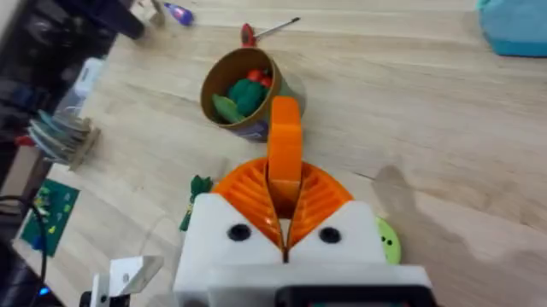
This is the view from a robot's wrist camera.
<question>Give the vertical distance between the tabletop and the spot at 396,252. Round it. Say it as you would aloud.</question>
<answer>two centimetres</answer>
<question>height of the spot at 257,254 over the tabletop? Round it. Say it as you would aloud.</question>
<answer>thirty-six centimetres</answer>
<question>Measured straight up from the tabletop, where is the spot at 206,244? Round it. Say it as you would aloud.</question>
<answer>thirty-six centimetres</answer>
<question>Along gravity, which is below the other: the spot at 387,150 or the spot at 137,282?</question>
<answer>the spot at 387,150</answer>
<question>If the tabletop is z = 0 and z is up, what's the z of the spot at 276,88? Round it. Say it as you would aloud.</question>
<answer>nine centimetres</answer>
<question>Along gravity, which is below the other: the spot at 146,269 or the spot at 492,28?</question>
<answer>the spot at 492,28</answer>
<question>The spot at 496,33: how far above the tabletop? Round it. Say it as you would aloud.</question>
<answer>three centimetres</answer>
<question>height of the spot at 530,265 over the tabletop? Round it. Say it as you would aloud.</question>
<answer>zero centimetres</answer>
